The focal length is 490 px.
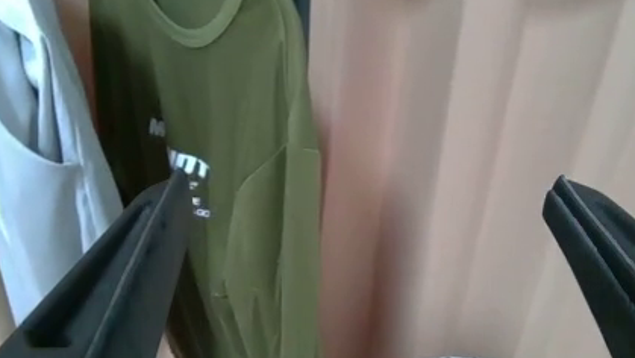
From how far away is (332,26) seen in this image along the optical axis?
617 millimetres

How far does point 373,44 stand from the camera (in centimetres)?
63.0

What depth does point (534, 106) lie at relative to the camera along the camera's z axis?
697mm

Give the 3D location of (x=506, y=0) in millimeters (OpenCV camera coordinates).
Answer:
(234, -219, 617)

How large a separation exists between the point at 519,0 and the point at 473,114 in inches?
6.06

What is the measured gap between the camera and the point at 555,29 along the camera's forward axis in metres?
0.641

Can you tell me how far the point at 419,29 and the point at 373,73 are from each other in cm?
7.7

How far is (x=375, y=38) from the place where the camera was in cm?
62.6

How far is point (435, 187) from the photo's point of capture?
75.2cm

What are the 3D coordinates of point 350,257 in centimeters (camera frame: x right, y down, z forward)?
(5.5, 12.9, 80.7)

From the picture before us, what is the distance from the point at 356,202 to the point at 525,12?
340mm

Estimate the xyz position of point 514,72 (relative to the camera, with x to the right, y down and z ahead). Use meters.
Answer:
(0.265, -0.143, 0.667)

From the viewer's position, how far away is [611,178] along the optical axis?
2.426ft

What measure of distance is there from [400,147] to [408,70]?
11.3 centimetres

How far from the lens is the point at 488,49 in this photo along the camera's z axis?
64.7cm

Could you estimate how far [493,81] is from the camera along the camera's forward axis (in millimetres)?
671
